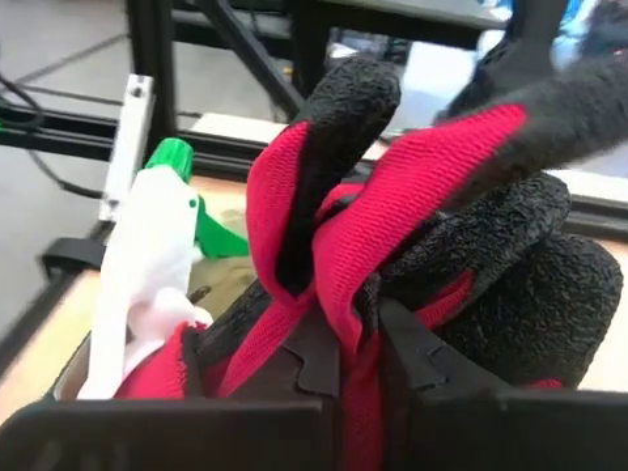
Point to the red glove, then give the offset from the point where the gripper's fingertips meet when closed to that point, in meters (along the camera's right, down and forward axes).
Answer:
(416, 249), offset (0.015, -0.016, -0.010)

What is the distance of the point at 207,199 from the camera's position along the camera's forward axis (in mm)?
463

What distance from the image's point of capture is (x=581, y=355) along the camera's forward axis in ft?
0.330

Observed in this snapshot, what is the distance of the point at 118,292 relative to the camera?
132 mm

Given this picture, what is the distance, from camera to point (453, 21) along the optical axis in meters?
0.824

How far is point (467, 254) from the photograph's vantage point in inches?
3.85

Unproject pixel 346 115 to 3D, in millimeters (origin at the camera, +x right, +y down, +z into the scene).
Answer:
(6, -24, 85)

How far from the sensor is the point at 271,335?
10.2cm

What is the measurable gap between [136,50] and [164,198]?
0.333 metres

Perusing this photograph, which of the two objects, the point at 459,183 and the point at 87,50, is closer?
the point at 459,183

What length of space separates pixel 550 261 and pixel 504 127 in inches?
1.62

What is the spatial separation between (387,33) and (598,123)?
86.7cm

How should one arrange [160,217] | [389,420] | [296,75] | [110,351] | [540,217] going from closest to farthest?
[389,420] → [540,217] → [110,351] → [160,217] → [296,75]

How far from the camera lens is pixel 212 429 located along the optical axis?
3.5cm

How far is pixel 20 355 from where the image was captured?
0.285 meters

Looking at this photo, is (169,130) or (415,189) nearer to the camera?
(415,189)

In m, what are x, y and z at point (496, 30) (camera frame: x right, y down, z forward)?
(0.354, -0.398, 0.827)
